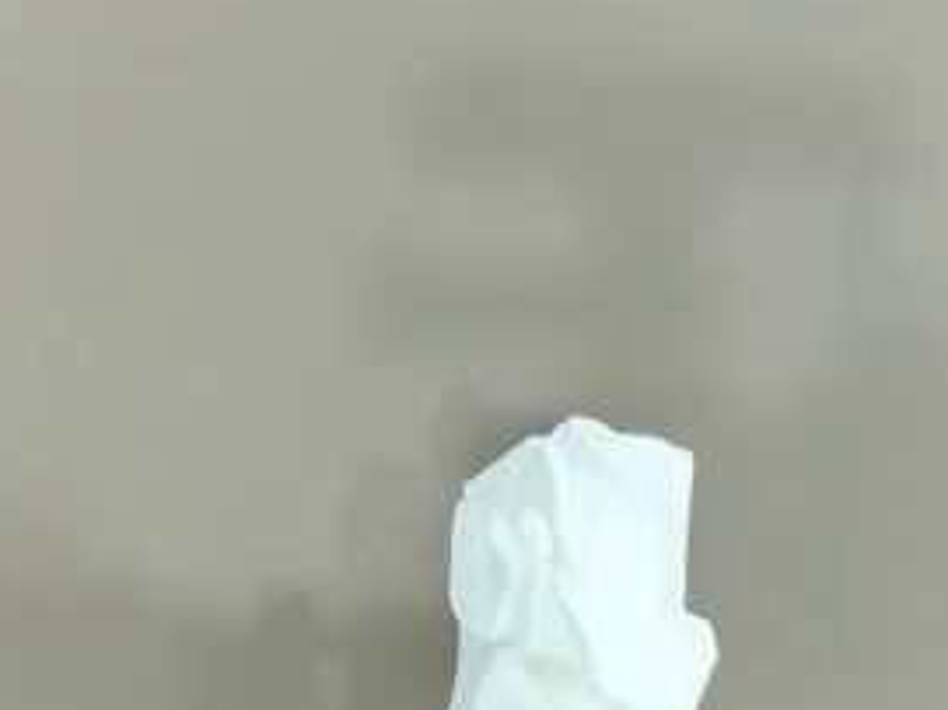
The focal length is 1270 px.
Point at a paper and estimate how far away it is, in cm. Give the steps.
Position in the image: (582, 662)
Opposite edges: (460, 641), (715, 663)
Apparent size = sqrt((715 - 460)^2 + (663 - 641)^2) = 256 px
Actual size ≈ 4.1 cm
Distance from the camera = focal length * actual size / apparent size = 1270 * 4.1 / 256 = 20.3 cm
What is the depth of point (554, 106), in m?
0.207
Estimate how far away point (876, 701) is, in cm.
21.8
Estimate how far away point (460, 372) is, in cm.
21.4
